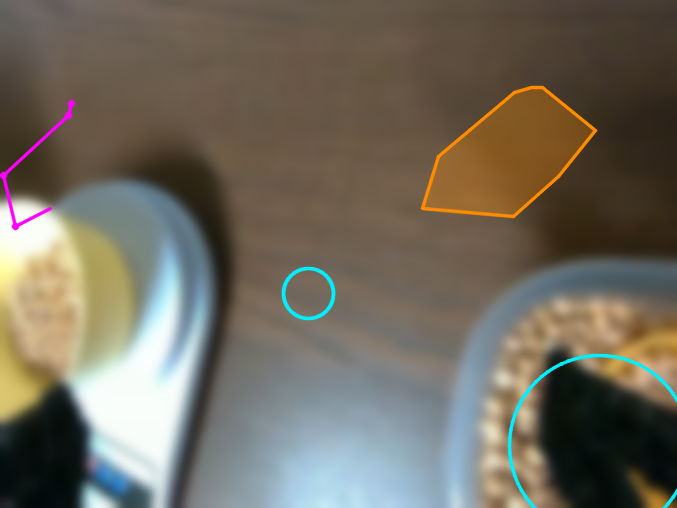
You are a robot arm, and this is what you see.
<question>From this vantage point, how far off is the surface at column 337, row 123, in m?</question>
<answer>That's 0.264 m.</answer>
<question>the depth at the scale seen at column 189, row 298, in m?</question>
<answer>About 0.256 m from the camera.</answer>
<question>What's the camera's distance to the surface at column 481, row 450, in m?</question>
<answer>It's 0.160 m away.</answer>
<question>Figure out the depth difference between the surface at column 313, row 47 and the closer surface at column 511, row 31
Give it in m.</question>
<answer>Roughly 0.038 m farther from the camera.</answer>
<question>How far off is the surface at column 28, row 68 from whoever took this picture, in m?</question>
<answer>Estimated at 0.366 m.</answer>
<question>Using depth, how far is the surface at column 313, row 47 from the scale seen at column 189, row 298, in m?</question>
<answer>About 0.167 m apart.</answer>
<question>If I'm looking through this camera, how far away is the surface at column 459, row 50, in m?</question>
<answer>That's 0.244 m.</answer>
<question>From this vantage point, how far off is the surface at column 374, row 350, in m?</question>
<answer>0.246 m.</answer>
